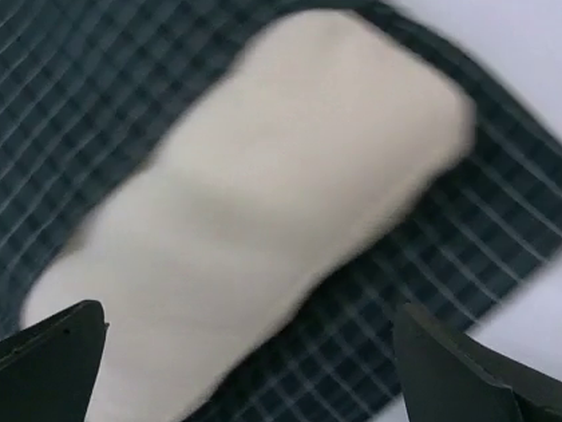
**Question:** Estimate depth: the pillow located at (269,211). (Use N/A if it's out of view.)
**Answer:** around 10.7 in

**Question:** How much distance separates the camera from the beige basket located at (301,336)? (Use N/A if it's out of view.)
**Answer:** N/A

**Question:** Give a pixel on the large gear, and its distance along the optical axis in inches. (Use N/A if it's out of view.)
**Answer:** N/A

